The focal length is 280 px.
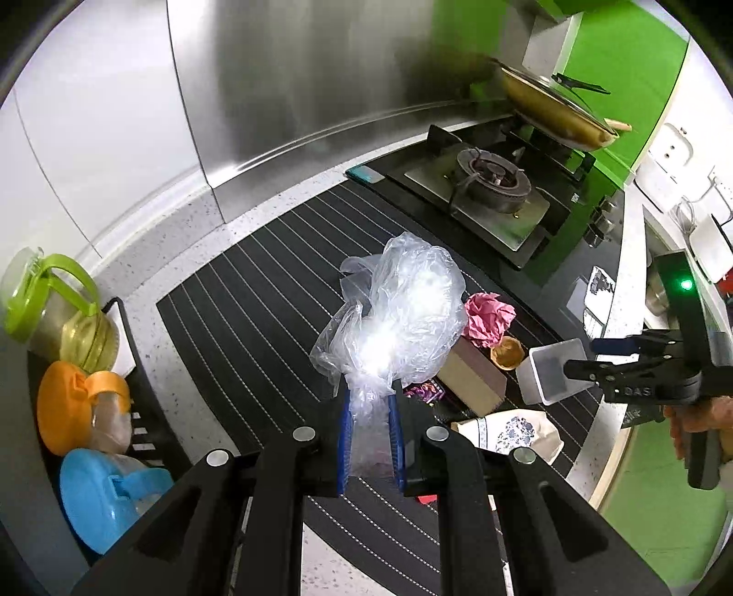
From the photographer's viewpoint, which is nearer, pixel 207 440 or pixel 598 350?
pixel 207 440

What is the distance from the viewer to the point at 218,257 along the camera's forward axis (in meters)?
0.287

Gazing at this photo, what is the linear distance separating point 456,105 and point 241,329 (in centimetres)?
59.9

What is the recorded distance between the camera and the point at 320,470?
6.7 centimetres

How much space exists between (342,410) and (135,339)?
0.283 meters

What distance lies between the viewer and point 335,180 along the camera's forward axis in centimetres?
36.8

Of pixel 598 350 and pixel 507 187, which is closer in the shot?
pixel 598 350

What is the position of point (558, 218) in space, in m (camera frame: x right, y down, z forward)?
(0.265, -0.129, 0.313)

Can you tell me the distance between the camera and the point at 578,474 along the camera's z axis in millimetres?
194

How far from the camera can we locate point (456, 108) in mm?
478

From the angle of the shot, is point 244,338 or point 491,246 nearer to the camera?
point 244,338

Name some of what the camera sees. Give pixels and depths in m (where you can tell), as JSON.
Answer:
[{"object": "clear plastic bag", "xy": [399, 311]}, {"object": "crumpled pink paper", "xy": [488, 316], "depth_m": 0.231}, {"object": "white printed wrapper", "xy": [518, 433], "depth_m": 0.201}, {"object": "clear plastic tray", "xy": [551, 372]}, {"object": "gas stove", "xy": [493, 182], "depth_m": 0.338}, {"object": "small brown paper cup", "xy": [506, 351], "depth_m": 0.244}]

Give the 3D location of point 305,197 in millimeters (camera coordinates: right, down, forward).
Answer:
(-84, -150, 346)

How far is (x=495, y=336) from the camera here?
0.227m

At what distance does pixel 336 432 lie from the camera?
0.081 m

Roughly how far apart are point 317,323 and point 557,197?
483mm

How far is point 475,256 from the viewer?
309 millimetres

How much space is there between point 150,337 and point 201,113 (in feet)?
0.786
